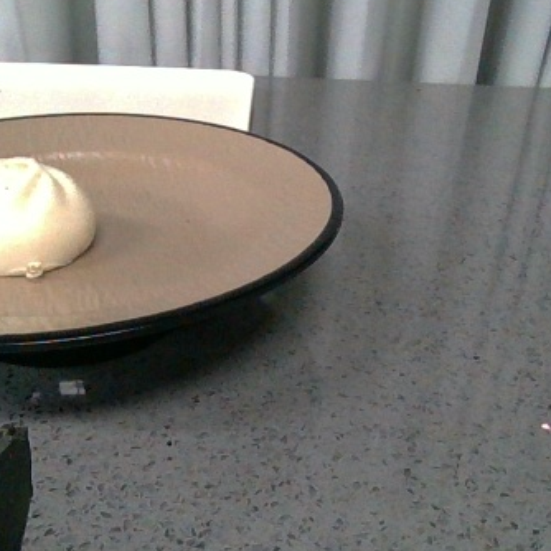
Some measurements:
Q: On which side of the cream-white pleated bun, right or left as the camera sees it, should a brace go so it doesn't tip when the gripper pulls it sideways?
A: right
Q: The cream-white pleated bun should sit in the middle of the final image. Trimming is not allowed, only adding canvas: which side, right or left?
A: left
